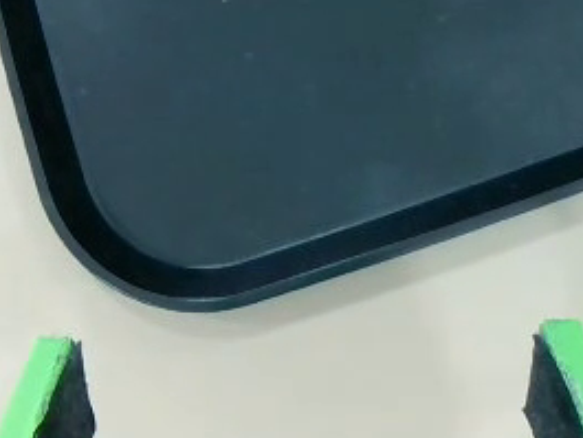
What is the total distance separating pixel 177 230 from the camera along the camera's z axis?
0.919 feet

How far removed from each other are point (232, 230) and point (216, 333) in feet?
0.125

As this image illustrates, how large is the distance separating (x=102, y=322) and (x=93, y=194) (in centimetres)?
4.7

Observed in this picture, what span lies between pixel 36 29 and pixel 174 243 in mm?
94

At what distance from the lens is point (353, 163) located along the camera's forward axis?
0.276 m

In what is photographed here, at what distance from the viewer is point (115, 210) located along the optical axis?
11.06 inches

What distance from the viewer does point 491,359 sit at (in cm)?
28.0

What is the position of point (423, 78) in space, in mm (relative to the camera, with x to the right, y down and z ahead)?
(46, -49, 274)

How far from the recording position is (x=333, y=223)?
278 millimetres

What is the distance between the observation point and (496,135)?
27.4cm

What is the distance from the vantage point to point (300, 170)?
0.277 meters

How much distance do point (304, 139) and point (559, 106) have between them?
0.303 feet

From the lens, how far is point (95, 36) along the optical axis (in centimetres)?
27.9

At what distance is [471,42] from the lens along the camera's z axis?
27.3 cm

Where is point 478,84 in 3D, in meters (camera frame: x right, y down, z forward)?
(0.066, -0.047, 0.273)

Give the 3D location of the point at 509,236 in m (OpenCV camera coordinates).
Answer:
(0.078, 0.007, 0.279)

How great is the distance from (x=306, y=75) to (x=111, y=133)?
7.3 cm

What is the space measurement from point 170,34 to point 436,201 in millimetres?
112
